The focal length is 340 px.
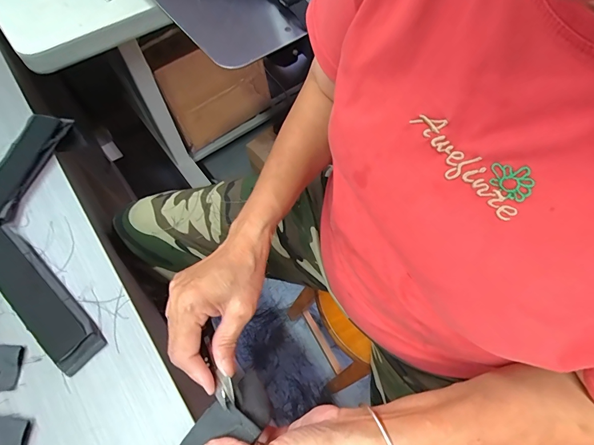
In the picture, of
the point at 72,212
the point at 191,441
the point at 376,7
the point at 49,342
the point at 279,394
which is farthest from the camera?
the point at 279,394

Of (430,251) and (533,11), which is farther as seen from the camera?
(430,251)

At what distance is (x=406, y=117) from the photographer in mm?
227

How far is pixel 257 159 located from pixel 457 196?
3.200 feet

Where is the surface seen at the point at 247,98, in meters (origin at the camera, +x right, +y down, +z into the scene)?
(-0.179, -0.448, 1.219)

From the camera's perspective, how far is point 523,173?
17.9cm

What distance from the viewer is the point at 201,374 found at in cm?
26.8

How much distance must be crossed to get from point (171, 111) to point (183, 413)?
924 mm

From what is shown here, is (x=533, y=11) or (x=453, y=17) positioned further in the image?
(x=453, y=17)

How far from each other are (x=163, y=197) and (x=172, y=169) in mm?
994

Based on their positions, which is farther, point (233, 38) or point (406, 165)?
point (233, 38)

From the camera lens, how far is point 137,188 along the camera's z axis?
4.244 feet

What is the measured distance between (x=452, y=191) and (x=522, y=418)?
0.18 metres

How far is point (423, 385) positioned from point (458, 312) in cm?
18.8

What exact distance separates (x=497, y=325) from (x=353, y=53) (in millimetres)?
210

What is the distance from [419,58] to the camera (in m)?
0.21

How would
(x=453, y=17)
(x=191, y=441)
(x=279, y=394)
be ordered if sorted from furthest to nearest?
(x=279, y=394) > (x=191, y=441) > (x=453, y=17)

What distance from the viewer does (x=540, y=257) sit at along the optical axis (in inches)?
7.10

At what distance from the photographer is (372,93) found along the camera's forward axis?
241 millimetres

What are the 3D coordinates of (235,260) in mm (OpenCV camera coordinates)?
(-53, 33, 289)

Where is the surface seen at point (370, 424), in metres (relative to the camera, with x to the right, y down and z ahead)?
(0.055, 0.153, 0.254)

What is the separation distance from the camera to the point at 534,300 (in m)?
0.19

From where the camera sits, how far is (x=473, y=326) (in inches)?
9.34
